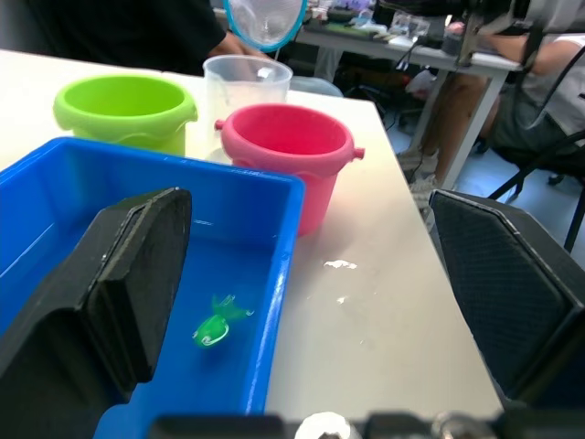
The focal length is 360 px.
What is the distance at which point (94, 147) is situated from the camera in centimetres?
27.4

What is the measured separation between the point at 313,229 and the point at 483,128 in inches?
51.91

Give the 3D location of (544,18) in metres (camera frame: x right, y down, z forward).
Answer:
(0.212, -0.166, 0.299)

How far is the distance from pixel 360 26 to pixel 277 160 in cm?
110.3

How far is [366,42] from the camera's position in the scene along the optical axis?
1102 millimetres

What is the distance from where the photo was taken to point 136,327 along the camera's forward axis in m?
0.063

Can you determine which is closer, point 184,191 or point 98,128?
point 184,191

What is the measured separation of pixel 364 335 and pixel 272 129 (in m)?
0.214

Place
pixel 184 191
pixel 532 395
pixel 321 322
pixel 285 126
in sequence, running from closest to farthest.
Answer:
1. pixel 532 395
2. pixel 184 191
3. pixel 321 322
4. pixel 285 126

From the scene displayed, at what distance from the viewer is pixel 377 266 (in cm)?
32.6

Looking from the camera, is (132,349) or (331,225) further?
(331,225)

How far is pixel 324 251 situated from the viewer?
0.334 metres

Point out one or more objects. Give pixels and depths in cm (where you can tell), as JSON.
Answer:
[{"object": "green fish", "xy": [218, 326], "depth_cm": 22.7}, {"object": "clear cup", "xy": [245, 84]}]

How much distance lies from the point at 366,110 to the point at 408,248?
1.209 ft

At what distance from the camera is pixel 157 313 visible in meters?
0.072

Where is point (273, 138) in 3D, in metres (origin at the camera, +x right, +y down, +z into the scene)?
(-0.018, -0.079, 0.367)

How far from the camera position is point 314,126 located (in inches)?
13.95

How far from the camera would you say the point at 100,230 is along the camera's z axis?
2.58 inches
